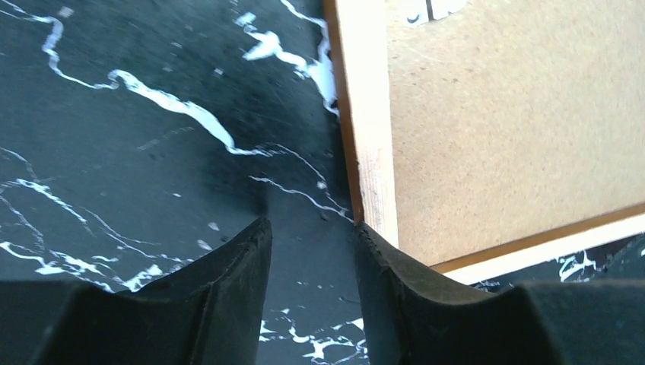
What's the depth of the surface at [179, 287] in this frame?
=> 7.3 cm
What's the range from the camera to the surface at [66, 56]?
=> 10.9 cm
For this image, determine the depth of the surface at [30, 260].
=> 14.1 cm
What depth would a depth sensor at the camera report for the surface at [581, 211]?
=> 19.4 cm
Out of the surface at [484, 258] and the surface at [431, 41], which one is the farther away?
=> the surface at [484, 258]
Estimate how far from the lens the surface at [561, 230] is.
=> 19.7 cm
